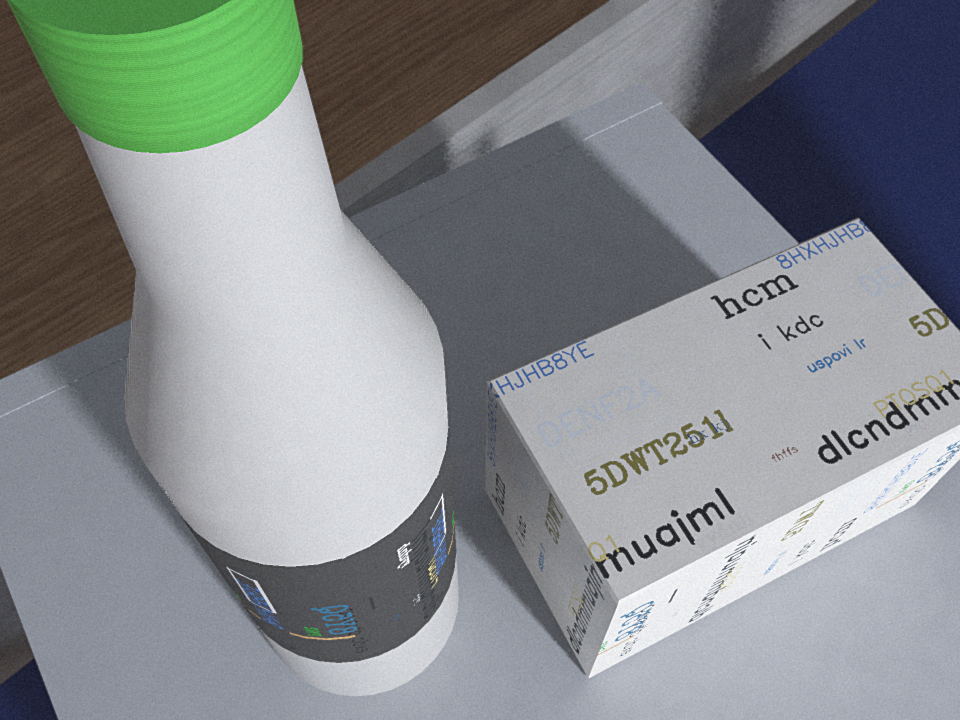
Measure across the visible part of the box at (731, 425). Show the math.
True span ~ 13.9 cm
Edges: (514, 542), (943, 313)
Span in the image = sqrt((943 - 514)**2 + (542 - 313)**2) = 486 px
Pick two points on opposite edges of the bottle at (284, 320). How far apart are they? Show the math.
True span ~ 5.0 cm
Edges: (127, 365), (408, 286)
Span in the image = sqrt((408 - 127)**2 + (365 - 286)**2) = 292 px
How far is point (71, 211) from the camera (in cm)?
200.3
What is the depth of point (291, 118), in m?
0.121
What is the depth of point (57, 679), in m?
0.291
